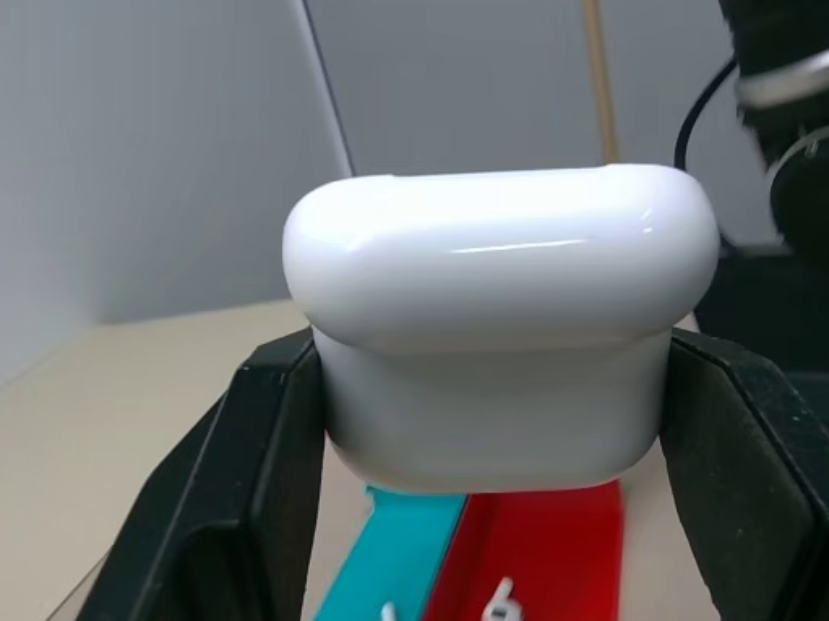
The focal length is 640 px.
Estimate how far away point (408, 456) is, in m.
0.09
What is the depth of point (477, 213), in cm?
7.1
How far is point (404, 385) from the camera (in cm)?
8.5
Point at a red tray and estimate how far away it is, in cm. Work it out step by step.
Position in the image: (571, 620)
Edges: (437, 579), (618, 579)
Size in the image = 618 - 437 = 181 px
Physical size ≈ 8.3 cm
Depth = focal length × physical size / size in the image = 640 × 8.3 / 181 = 29.3 cm
